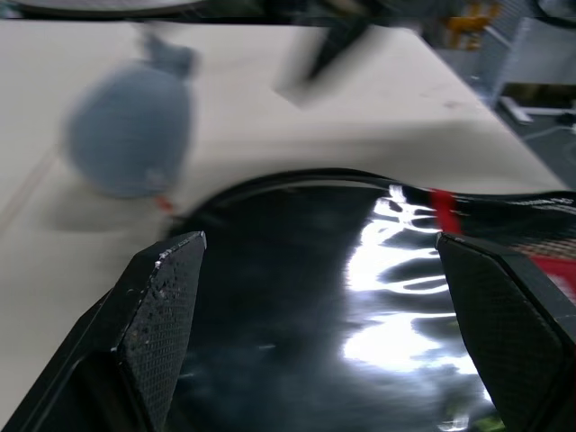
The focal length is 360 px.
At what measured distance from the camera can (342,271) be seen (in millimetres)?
188

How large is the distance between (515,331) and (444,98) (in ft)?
1.16

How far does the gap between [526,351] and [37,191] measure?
0.27m

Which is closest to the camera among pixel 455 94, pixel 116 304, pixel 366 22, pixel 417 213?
pixel 116 304

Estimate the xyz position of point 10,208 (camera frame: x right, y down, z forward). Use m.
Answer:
(-0.175, -0.006, 0.220)

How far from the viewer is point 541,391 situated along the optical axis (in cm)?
6.1

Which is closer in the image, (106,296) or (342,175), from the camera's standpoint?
(106,296)

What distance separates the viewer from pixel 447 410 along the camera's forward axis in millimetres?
141

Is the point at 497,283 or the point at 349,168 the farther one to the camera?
the point at 349,168

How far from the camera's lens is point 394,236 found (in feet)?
0.69

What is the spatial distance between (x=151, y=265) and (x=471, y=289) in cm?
7.2

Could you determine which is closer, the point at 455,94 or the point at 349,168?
the point at 349,168

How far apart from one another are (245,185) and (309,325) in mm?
105

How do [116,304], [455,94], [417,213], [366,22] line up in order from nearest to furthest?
[116,304] < [366,22] < [417,213] < [455,94]

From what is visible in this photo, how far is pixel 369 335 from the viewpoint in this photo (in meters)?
0.16

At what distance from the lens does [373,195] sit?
0.752ft

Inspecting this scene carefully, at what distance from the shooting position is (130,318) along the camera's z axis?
0.06 metres

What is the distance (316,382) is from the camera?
0.14m

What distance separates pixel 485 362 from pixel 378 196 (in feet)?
0.52

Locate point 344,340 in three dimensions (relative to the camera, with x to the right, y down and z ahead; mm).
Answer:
(25, 55, 160)

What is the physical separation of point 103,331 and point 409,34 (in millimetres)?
575

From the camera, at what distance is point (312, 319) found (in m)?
0.17

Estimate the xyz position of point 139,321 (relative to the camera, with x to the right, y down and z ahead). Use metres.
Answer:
(-0.026, 0.018, 0.062)
